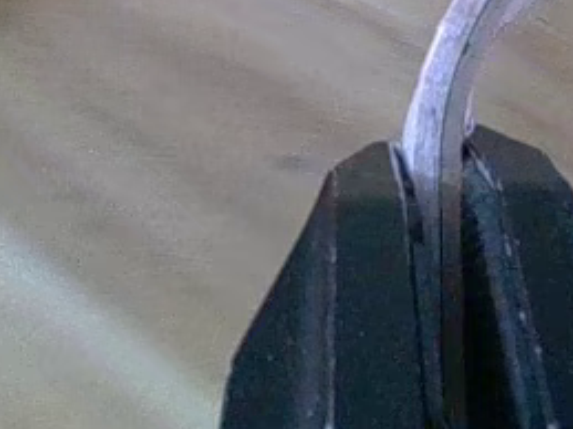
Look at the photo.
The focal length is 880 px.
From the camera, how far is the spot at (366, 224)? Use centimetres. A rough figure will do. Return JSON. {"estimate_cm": 7}
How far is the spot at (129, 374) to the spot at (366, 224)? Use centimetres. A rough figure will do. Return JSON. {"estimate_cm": 8}
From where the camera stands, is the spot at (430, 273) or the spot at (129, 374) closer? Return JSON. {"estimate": "spot at (430, 273)"}
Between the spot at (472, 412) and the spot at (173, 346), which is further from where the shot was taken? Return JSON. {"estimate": "spot at (173, 346)"}
